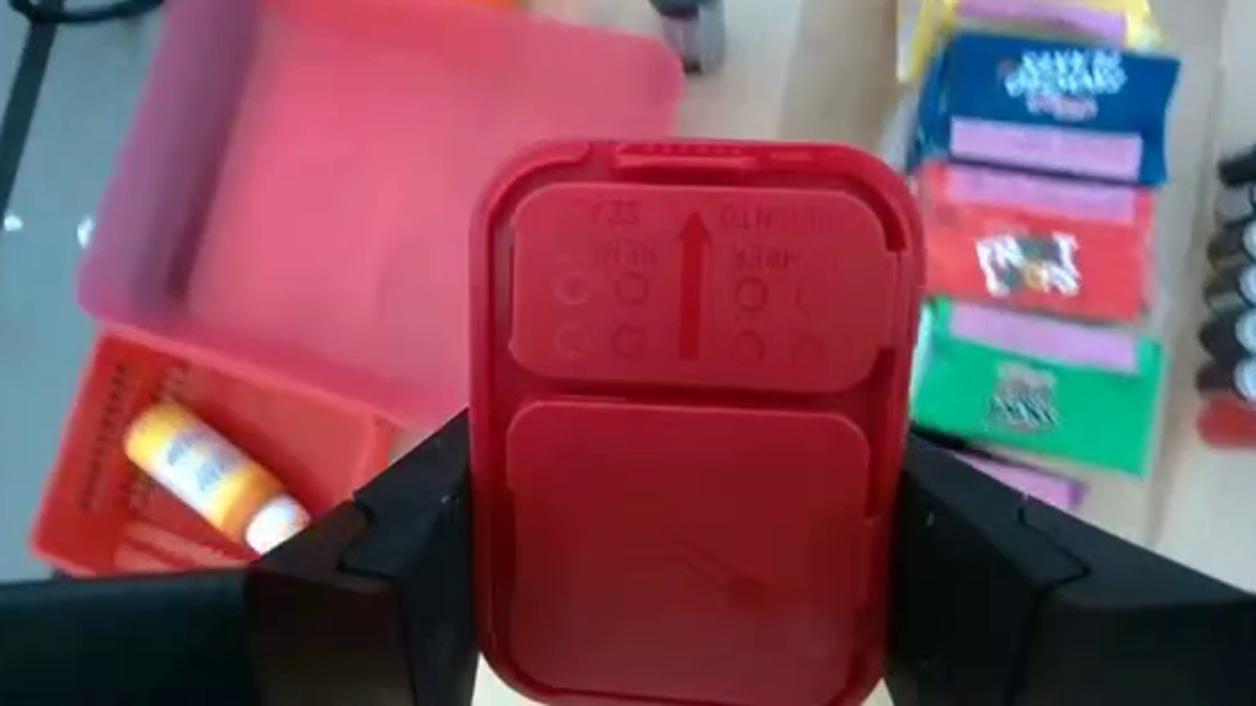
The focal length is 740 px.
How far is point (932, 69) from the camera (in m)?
0.242
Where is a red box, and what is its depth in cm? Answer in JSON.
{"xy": [1037, 238], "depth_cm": 22.4}
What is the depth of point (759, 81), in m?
0.367
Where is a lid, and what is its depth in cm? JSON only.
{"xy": [697, 268], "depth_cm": 7.4}
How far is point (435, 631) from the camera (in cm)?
7.1
